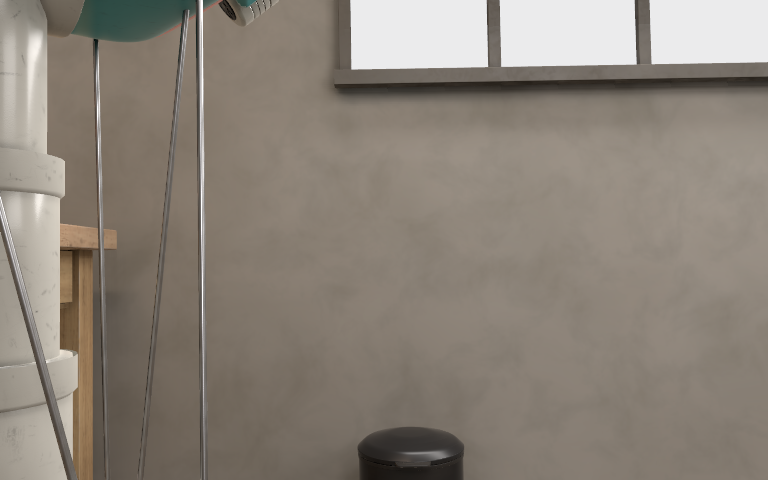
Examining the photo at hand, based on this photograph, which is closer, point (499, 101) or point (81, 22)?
point (81, 22)

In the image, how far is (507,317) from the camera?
169.1cm

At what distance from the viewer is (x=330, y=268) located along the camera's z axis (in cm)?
169.7

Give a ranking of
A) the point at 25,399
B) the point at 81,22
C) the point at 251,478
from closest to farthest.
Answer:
1. the point at 25,399
2. the point at 81,22
3. the point at 251,478

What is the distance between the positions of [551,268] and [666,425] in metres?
0.513

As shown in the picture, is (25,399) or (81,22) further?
(81,22)

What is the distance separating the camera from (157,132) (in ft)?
5.613

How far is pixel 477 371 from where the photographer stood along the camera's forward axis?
5.532 feet

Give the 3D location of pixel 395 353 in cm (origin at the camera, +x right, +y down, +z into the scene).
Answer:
(3.1, 30.2, 168.8)

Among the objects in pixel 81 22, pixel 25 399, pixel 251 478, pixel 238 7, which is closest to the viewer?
pixel 25 399

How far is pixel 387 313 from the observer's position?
169.2 cm

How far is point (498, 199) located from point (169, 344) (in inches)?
37.86

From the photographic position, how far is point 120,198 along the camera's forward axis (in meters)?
1.704

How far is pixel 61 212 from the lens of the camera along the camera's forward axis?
1.703 meters

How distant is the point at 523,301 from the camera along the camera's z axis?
66.64 inches

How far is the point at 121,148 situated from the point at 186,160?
179 mm

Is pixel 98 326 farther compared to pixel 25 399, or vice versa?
pixel 98 326

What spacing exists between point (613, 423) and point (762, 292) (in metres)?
0.531

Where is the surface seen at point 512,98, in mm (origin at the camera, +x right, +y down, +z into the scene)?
(347, -382, 1712)

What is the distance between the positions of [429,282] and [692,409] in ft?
2.539

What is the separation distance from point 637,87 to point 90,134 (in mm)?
1483

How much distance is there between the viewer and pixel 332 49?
1.718 meters

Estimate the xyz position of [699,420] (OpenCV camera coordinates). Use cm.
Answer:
(83.7, 47.9, 168.0)
